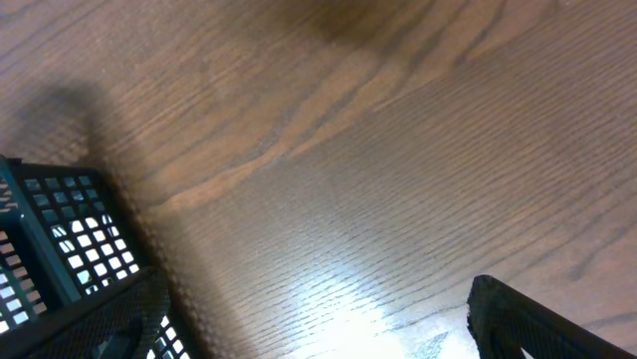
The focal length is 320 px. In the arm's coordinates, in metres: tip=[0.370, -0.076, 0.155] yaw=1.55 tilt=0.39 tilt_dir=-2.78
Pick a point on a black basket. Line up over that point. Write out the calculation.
Black basket: pixel (72, 250)
Where the gripper would land: (348, 208)
Gap right in the image ≈ -0.185 m
Gap up in the image ≈ -0.025 m
Image right, in the arm's axes = (cos(yaw), sin(yaw)) = (cos(1.55), sin(1.55)) = (0.021, 1.000)
Image up, in the arm's axes = (-sin(yaw), cos(yaw)) = (-1.000, 0.021)
Move = gap right × image right + gap up × image up = -0.185 × (0.021, 1.000) + (-0.025) × (-1.000, 0.021) = (0.021, -0.186) m
New position = tip + move = (0.370, -0.076) + (0.021, -0.186) = (0.391, -0.262) m
Distance to move = √(0.021² + (-0.186)²) = 0.187 m
Already lined up (within 0.02 m)? 0.187 ≥ 0.02, so no
